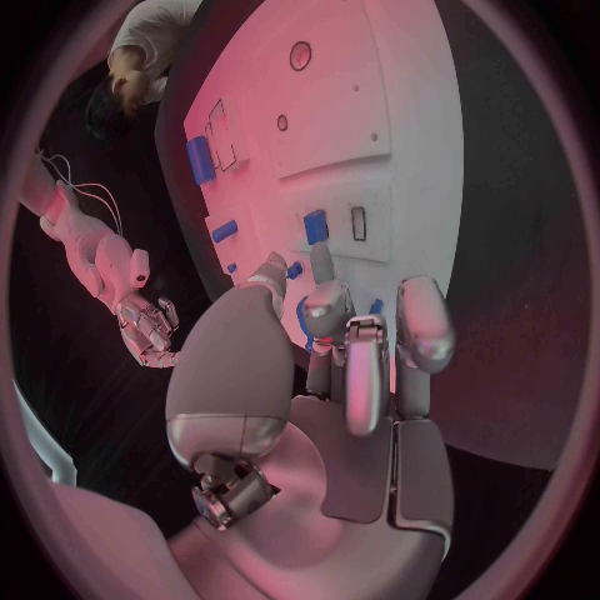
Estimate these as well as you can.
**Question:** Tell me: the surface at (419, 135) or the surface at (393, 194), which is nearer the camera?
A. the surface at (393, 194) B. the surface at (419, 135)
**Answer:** B. the surface at (419, 135)

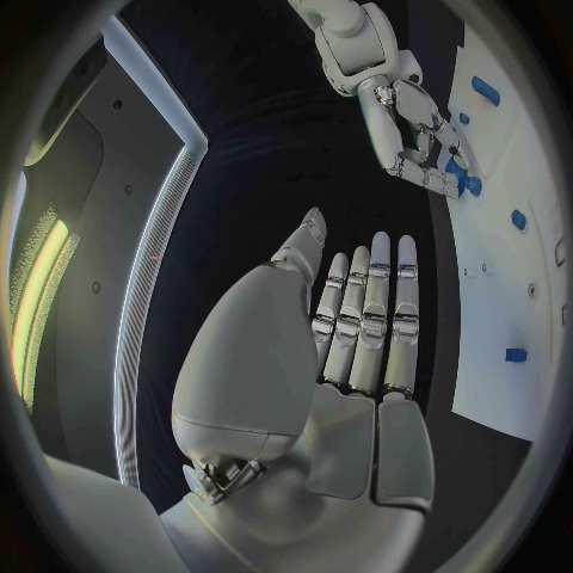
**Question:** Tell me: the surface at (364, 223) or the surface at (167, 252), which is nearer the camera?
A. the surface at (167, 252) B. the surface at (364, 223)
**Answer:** B. the surface at (364, 223)

